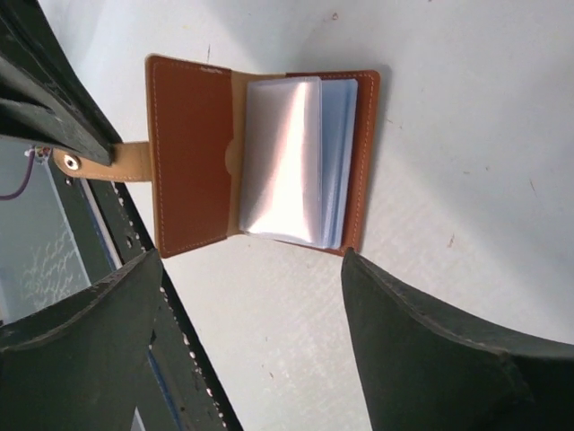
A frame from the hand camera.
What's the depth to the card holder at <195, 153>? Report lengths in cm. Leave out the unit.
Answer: 20
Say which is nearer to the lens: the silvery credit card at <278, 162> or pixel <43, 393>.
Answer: pixel <43, 393>
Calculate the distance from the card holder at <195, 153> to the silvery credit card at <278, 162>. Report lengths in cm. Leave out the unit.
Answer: 5
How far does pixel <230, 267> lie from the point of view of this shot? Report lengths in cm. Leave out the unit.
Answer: 29
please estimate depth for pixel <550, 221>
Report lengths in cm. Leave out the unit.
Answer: 17
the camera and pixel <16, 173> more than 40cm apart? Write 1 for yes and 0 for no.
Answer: 1
